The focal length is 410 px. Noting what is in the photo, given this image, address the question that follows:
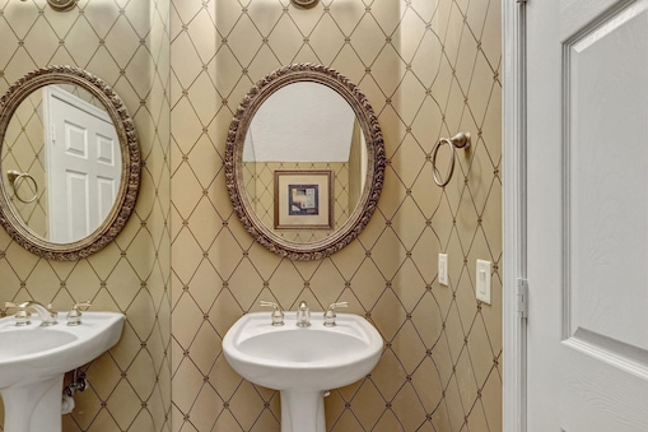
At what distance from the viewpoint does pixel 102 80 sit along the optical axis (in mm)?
1757

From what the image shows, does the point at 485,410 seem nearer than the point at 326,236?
Yes

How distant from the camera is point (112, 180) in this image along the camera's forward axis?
174cm

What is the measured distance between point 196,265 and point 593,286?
137cm

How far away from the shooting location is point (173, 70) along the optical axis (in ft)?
5.58

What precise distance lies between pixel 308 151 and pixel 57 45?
120 cm

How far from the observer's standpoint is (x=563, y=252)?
2.85 feet

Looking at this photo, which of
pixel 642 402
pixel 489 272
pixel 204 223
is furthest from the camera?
pixel 204 223

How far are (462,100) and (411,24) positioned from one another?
1.79 feet

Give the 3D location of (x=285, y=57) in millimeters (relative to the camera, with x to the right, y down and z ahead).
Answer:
(-168, -676, 1775)

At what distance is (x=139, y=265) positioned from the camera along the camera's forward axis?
5.74ft

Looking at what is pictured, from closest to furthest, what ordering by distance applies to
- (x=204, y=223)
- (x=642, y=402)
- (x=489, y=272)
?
1. (x=642, y=402)
2. (x=489, y=272)
3. (x=204, y=223)

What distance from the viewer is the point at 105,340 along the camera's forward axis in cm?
155

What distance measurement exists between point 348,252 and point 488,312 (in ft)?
2.23

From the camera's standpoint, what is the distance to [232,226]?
1.73 m

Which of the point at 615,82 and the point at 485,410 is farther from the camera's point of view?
the point at 485,410

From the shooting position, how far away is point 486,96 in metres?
1.23

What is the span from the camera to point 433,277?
1630 millimetres

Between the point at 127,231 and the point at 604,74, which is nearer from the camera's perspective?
the point at 604,74

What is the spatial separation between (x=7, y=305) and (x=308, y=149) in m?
1.38

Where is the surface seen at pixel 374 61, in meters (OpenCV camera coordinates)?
(0.21, -0.66, 1.80)

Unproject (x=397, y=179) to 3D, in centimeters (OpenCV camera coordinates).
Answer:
(31, -16, 177)

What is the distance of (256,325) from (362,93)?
107cm
